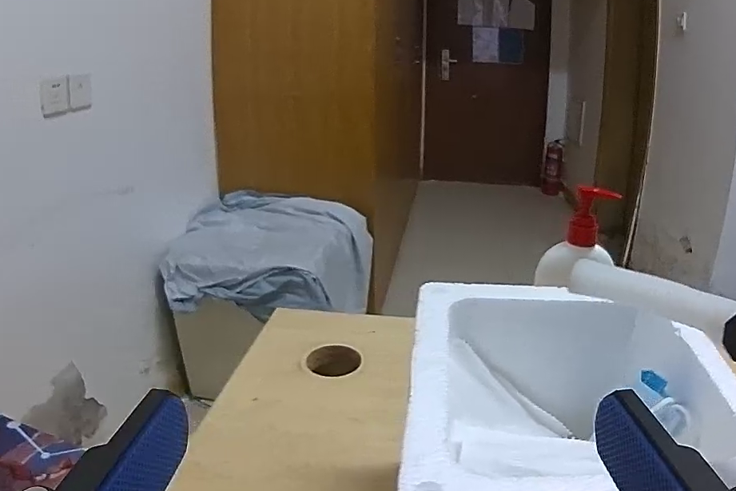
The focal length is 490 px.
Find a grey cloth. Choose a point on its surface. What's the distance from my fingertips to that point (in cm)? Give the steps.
Where the fingertips would meet: pixel (388, 378), depth: about 13.1 cm
Grey cloth: pixel (256, 251), depth: about 140.6 cm
Forward = object depth - fingertip depth = 140.6 - 13.1 = 127.5 cm
Right of the fingertips: about -39.0 cm
Down from the fingertips: about -3.2 cm
Straight-line distance = sqrt(forward^2 + right^2 + down^2) = sqrt(127.5^2 + (-39.0)^2 + (-3.2)^2) = 133.4 cm
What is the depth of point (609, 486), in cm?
15.6
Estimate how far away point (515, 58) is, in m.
3.773
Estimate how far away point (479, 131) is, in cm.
403.2
